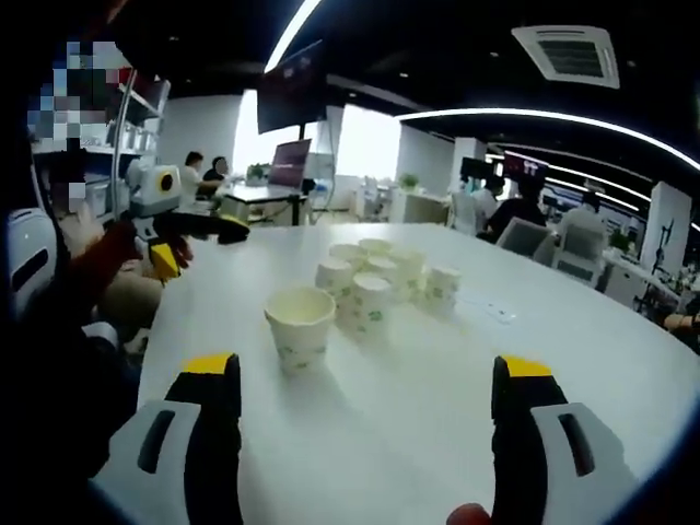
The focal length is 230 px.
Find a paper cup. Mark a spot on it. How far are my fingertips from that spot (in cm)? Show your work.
Where the fingertips would meet: at (383, 349), depth ≈ 12.8 cm
Paper cup: at (373, 295), depth ≈ 28.5 cm
Forward = object depth - fingertip depth = 28.5 - 12.8 = 15.7 cm
Right of the fingertips ≈ 0.0 cm
Down from the fingertips ≈ -0.4 cm
Straight-line distance = sqrt(forward^2 + right^2 + down^2) = sqrt(15.7^2 + 0.0^2 + (-0.4)^2) = 15.7 cm
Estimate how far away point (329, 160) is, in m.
4.81
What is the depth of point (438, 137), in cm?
578.7
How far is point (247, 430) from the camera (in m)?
0.15
